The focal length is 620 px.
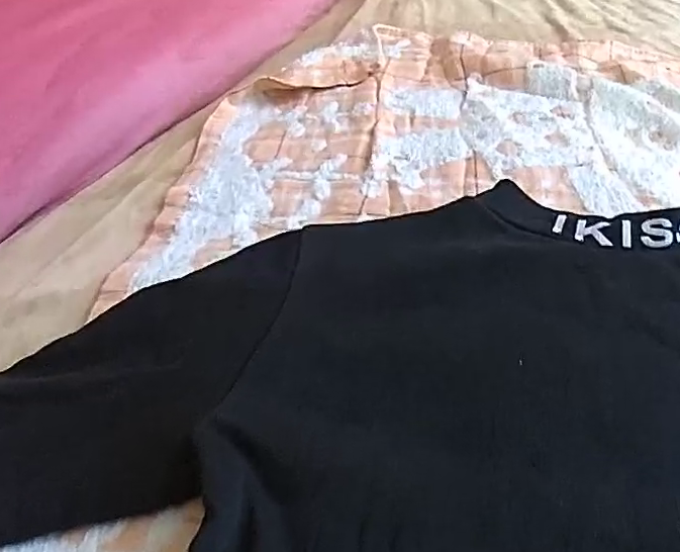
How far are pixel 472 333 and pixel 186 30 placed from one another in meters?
0.434

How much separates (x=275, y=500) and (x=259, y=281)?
138 mm

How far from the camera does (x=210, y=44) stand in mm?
587

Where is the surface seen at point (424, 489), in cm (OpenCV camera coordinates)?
(3.6, 9.2, 25.7)

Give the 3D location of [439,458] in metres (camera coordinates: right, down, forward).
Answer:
(0.044, 0.081, 0.268)

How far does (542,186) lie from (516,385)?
0.616 feet

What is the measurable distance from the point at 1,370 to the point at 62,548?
0.154 m

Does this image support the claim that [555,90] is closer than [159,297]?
No

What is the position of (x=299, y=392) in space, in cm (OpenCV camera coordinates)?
(-2.0, 5.7, 30.4)

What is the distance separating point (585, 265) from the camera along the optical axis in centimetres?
33.6

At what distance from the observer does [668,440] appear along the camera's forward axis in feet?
0.841

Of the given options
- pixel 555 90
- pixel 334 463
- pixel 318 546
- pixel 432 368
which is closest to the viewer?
pixel 318 546

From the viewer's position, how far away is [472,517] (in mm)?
244

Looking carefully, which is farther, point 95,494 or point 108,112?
point 108,112

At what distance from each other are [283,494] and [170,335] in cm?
12.7

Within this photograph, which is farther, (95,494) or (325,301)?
(325,301)

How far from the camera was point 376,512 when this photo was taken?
252 millimetres

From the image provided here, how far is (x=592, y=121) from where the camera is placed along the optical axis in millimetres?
482

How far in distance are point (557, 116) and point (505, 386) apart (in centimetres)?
29.4

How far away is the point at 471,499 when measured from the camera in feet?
0.820

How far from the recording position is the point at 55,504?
0.283 metres

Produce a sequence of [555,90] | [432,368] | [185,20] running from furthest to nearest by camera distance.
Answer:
[185,20] > [555,90] > [432,368]

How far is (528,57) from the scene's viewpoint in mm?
577
